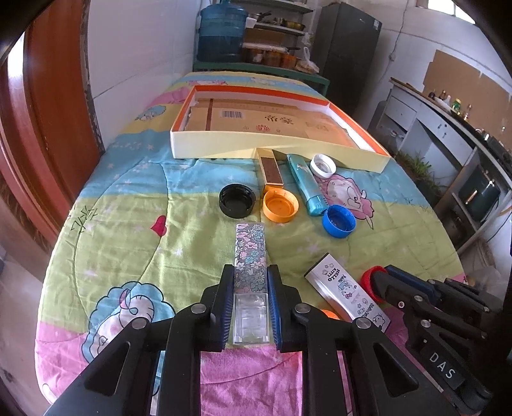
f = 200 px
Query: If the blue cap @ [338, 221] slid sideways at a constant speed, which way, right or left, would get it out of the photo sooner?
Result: Right.
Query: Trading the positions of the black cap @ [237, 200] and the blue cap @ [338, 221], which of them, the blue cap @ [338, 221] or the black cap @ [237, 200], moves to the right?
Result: The black cap.
